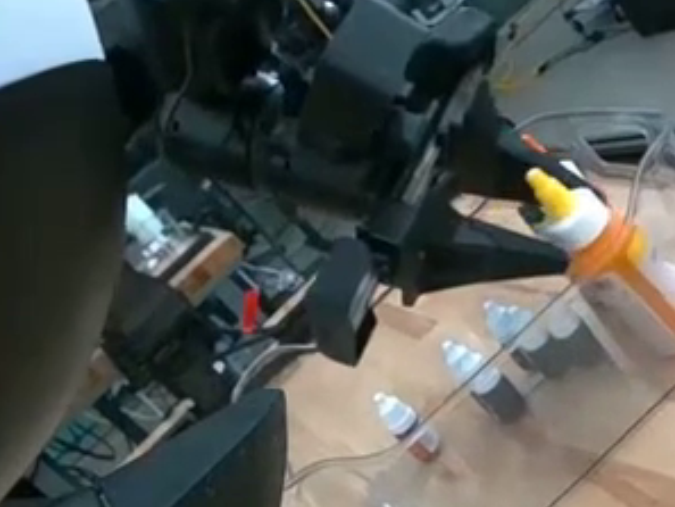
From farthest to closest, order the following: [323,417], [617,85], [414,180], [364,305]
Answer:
[617,85] > [323,417] > [414,180] > [364,305]

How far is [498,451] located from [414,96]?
0.555ft

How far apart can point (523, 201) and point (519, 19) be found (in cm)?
542.0

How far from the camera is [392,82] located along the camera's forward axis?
0.301 metres

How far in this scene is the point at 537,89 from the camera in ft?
14.072

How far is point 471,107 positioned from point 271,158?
0.312ft

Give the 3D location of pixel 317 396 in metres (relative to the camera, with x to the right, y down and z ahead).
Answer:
(-0.016, 0.124, 0.645)

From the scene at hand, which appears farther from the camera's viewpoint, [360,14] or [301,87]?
[301,87]

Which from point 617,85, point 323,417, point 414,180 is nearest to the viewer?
point 414,180

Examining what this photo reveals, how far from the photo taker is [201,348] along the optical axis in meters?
0.766

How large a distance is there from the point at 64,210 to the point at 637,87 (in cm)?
342.3

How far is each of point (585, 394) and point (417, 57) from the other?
0.585 feet

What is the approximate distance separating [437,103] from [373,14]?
53 mm

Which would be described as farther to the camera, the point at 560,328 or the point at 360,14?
the point at 560,328

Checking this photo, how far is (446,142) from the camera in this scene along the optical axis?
343mm

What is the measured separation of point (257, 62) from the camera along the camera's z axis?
340 mm

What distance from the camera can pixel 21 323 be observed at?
0.412 ft

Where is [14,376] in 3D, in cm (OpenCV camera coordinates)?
(-5.2, 2.0, 12.7)

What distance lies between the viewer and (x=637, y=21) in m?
3.568

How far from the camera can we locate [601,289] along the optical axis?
330 mm

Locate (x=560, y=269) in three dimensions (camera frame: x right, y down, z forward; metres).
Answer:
(0.100, 0.007, 0.322)

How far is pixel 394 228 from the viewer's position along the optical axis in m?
0.311

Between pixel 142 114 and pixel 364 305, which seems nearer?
pixel 364 305
